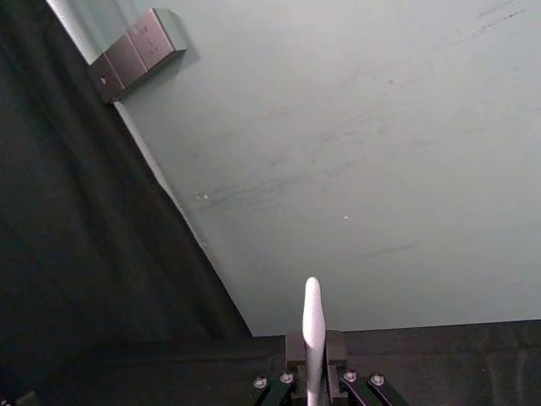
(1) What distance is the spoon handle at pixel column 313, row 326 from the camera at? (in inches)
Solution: 6.0 inches
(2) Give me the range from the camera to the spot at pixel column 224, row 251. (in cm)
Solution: 98.0 centimeters
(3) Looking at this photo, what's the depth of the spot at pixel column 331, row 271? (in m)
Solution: 0.846 meters
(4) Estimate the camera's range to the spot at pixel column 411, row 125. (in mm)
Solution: 633 millimeters
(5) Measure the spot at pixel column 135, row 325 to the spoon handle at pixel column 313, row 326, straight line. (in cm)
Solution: 89.5 centimeters
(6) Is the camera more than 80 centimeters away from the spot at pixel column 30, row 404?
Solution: no
